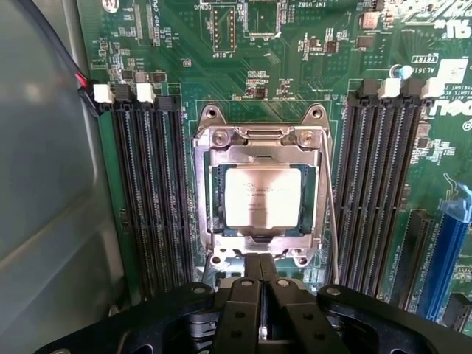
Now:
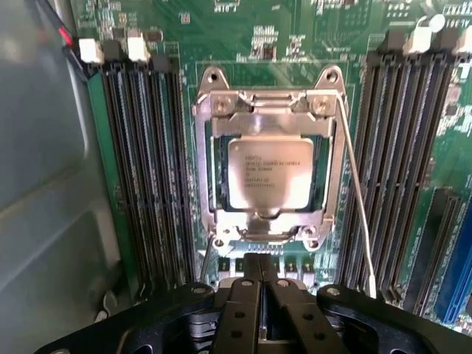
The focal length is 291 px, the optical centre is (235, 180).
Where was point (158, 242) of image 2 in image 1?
[159, 259]
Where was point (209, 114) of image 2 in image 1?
[208, 146]
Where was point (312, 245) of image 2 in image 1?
[301, 262]
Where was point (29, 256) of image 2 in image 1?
[48, 277]
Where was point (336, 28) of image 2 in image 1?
[320, 72]
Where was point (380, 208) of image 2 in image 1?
[363, 228]
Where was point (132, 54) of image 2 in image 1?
[140, 97]
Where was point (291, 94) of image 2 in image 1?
[281, 129]
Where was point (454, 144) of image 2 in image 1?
[426, 171]
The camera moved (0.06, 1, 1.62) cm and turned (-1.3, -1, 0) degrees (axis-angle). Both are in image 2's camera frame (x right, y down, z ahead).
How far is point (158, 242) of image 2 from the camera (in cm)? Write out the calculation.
In image 1: (159, 259)
Lens distortion: small
Corrected for the turn = (159, 259) rotated by (1.3, 1, 0) degrees = (165, 252)
Disparity in y = 252 - 242 = 10 px
Pixels from centre = 252 - 180 = 72 px
Depth = (focal length * move down - pixels from centre * move ahead) / disparity = (291 * 1 - 72 * 1.62) / 10 = (291 - 116.64) / 10 = 174.36 / 10 = 17.4 cm
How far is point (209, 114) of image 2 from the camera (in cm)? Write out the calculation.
In image 1: (208, 146)
Lens distortion: small
Corrected for the turn = (208, 146) rotated by (1.3, 1, 0) degrees = (213, 139)
Disparity in y = 139 - 114 = 25 px
Pixels from centre = 139 - 180 = -41 px
Depth = (focal length * move down - pixels from centre * move ahead) / disparity = (291 * 1 - (-41) * 1.62) / 25 = (291 - (-66.42)) / 25 = 357.42 / 25 = 14.3 cm
